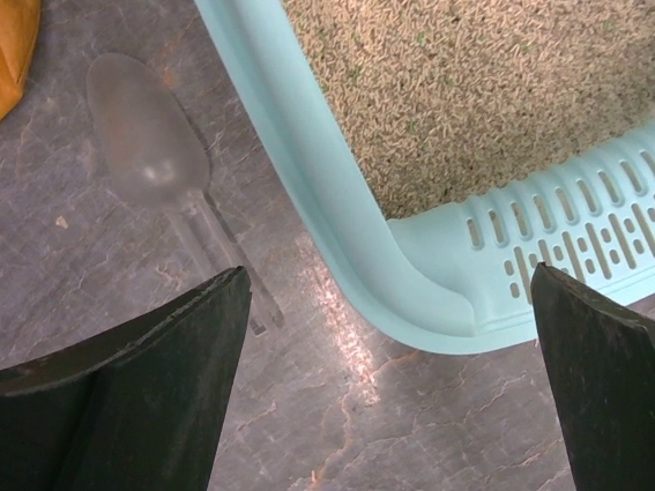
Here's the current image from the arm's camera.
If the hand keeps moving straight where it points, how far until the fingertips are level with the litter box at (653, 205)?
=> 94 mm.
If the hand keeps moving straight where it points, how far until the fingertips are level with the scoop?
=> 155 mm.
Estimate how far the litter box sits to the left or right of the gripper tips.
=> Right by 140 mm.
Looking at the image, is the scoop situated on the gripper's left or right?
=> Left.
